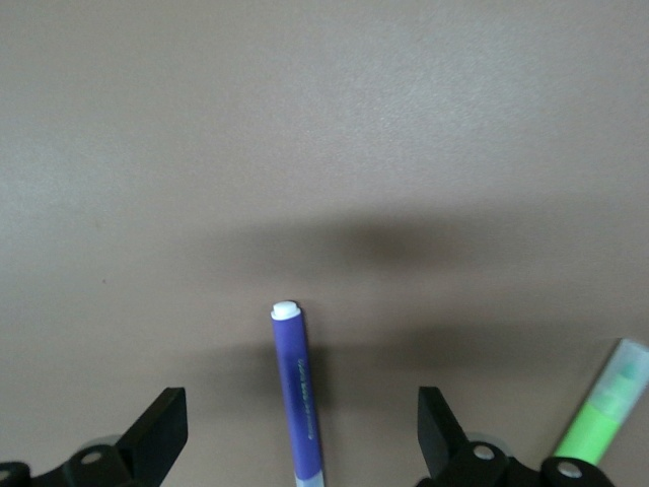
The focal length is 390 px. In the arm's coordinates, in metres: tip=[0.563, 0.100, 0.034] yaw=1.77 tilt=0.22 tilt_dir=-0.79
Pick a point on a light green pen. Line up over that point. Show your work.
Light green pen: pixel (616, 393)
Where the gripper would land: (322, 351)
Error right in the picture ≈ 0.136 m
Error up in the picture ≈ -0.009 m
Picture right, in the arm's axes = (cos(yaw), sin(yaw)) = (cos(1.77), sin(1.77)) = (-0.198, 0.980)
Picture up, in the arm's axes = (-sin(yaw), cos(yaw)) = (-0.980, -0.198)
Move = error right * picture right + error up * picture up = 0.136 * (-0.198, 0.980) + (-0.009) * (-0.980, -0.198) = (-0.018, 0.135) m
Goal = tip + move = (0.563, 0.100) + (-0.018, 0.135) = (0.545, 0.235) m
Distance to move = sqrt((-0.018)^2 + 0.135^2) = 0.136 m
Lined up before moving (within 0.02 m)? 0.136 >= 0.02, so no
